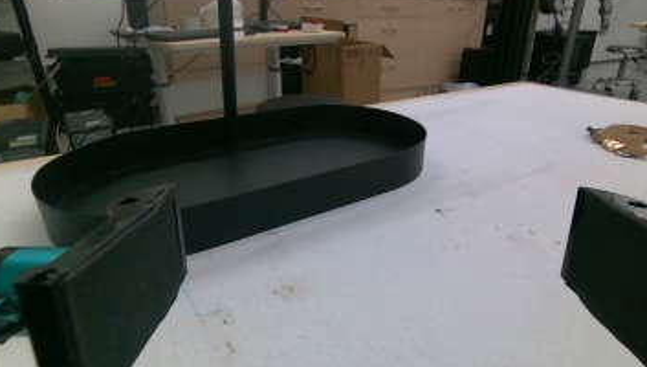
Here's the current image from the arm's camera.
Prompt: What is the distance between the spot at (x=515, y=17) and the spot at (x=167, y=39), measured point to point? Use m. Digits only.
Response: 1.230

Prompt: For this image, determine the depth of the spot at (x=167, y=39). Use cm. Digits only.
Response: 138.2

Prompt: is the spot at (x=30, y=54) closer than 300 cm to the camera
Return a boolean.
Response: true

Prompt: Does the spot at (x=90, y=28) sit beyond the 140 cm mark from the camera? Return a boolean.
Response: true

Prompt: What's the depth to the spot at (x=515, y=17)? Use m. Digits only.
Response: 1.391

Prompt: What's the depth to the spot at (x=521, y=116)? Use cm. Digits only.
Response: 49.7

